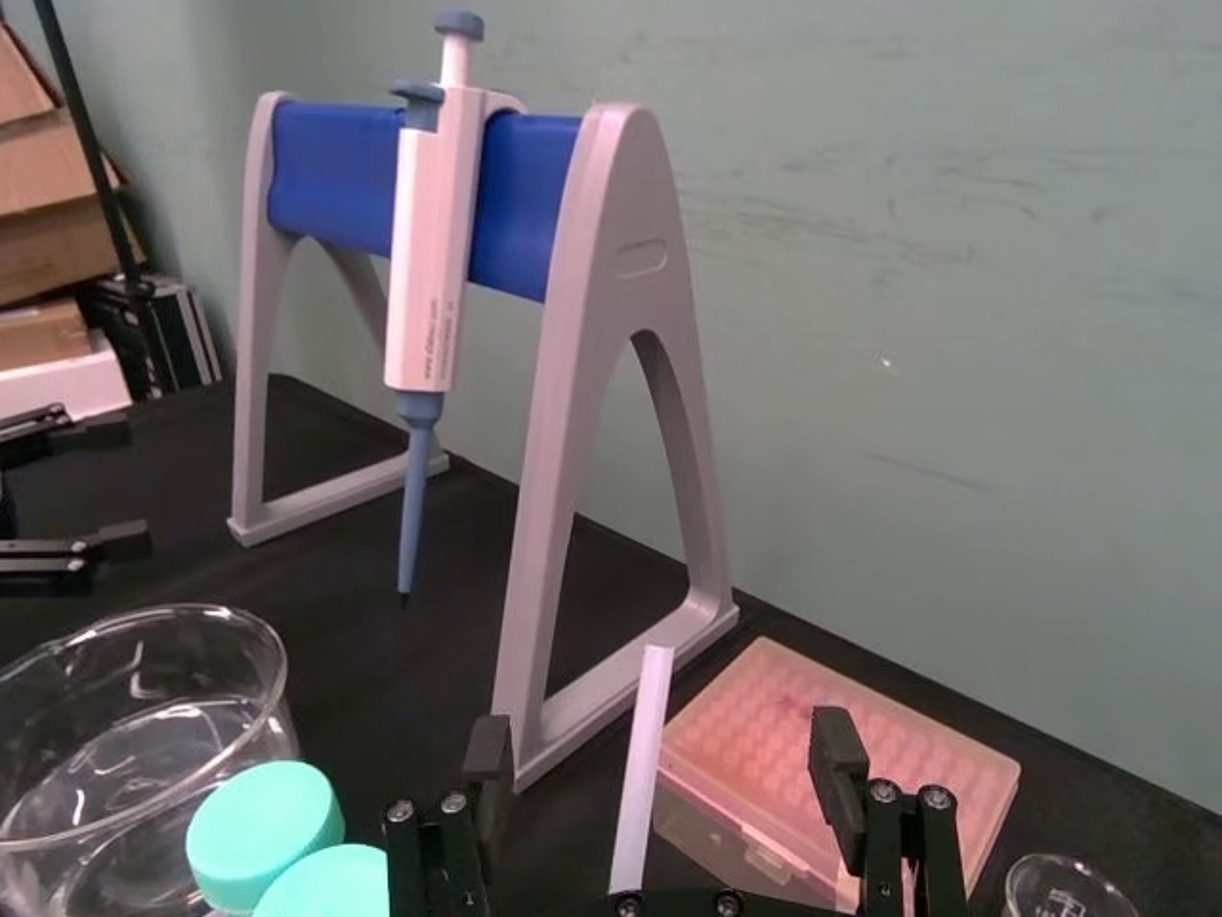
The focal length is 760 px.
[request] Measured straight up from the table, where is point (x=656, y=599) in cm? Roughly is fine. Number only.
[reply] 0
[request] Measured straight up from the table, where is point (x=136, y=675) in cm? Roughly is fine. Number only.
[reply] 10
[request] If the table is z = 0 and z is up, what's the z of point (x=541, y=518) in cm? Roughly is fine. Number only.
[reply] 13
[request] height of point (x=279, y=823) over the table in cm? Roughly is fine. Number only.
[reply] 13
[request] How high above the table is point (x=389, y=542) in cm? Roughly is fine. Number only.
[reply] 0
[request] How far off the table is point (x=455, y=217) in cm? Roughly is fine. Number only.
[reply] 23
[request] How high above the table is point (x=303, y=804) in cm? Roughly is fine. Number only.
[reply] 13
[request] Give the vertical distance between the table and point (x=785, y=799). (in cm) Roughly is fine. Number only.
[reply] 5
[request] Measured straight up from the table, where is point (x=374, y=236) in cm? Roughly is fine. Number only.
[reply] 21
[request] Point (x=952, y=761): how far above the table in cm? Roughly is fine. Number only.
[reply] 5
